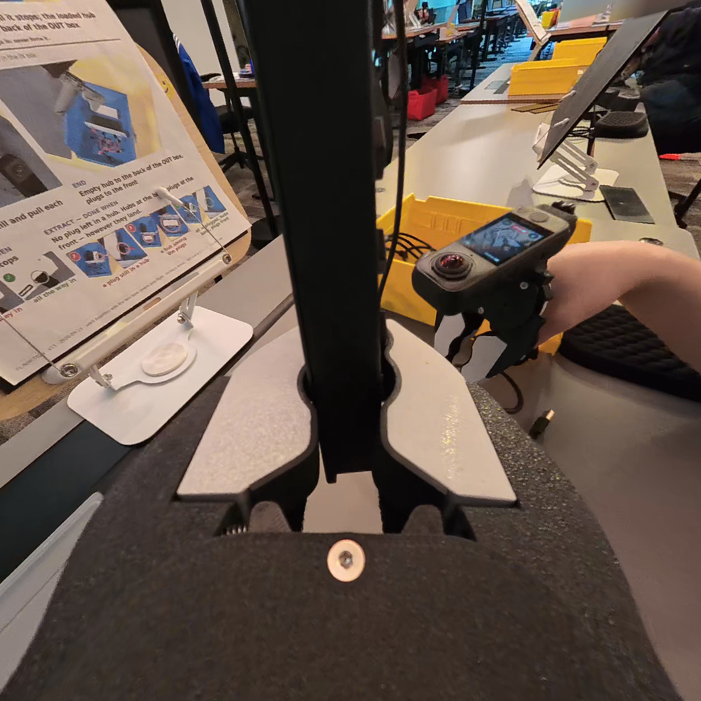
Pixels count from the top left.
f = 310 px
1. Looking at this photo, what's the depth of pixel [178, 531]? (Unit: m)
Looks like 0.057 metres.
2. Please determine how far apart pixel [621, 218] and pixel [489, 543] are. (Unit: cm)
Just about 91.1 centimetres.
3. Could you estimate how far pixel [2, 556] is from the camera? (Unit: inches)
I'd say 11.7 inches.
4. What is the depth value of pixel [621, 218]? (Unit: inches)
It's roughly 26.7 inches from the lens.
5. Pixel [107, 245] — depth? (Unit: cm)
Roughly 29.0 centimetres from the viewpoint.
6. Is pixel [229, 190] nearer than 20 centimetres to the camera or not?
No
